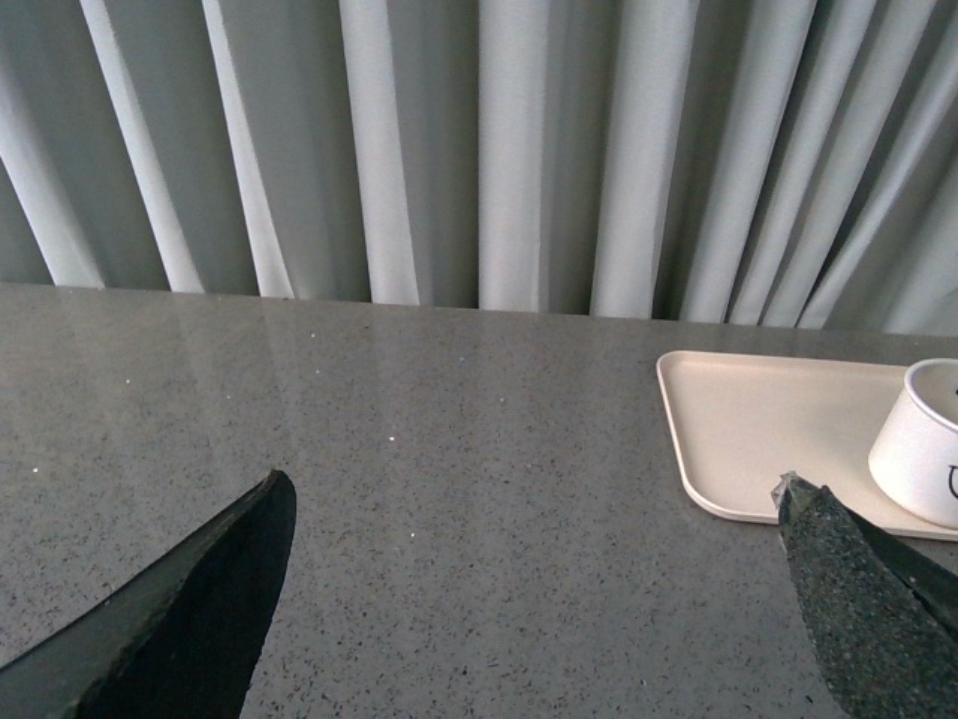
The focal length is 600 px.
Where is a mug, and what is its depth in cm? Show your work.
Position in the image: (922, 457)
Edge pixels: (913, 364), (913, 513)
Span in the image = 513 - 364 = 149 px
True span ≈ 10.6 cm
Depth = focal length × true span / span in the image = 600 × 10.6 / 149 = 42.7 cm
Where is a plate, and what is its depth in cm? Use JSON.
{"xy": [764, 420], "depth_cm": 51.7}
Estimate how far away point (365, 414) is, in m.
0.518
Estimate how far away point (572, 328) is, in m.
0.662
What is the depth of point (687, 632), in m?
0.340
